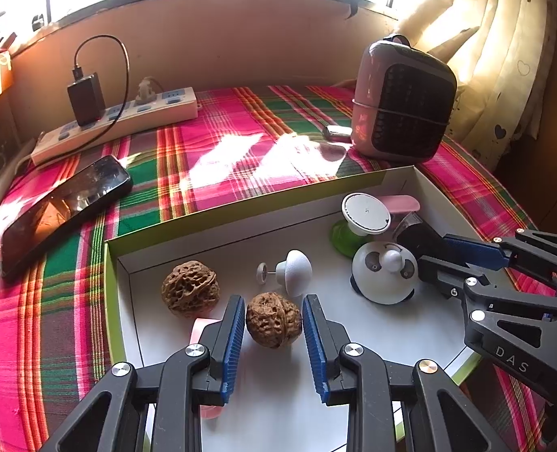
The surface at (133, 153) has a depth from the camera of 0.24 m.
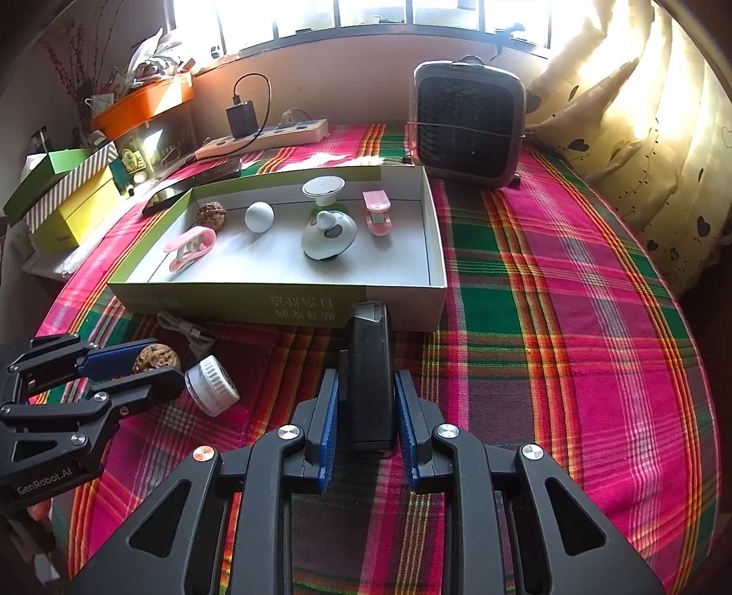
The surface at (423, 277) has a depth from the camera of 0.18 m.
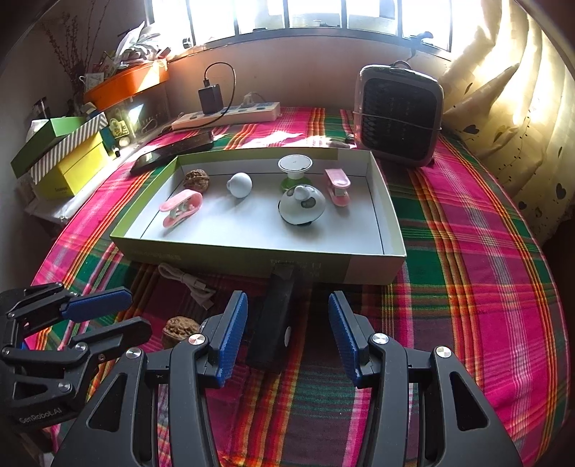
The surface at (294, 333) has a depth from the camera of 0.13 m.
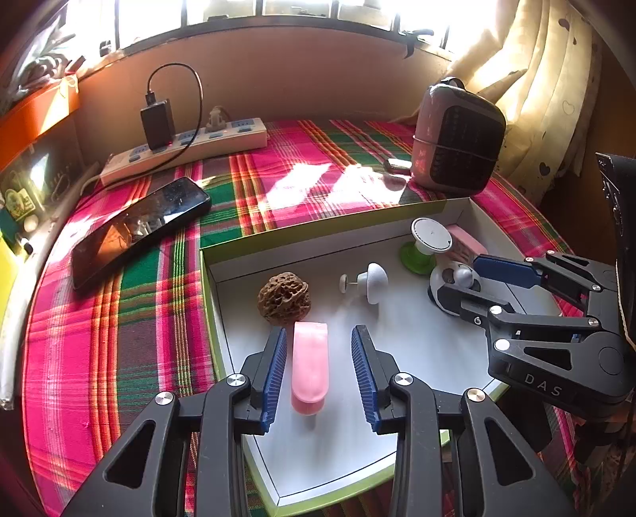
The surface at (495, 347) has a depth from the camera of 0.08 m.
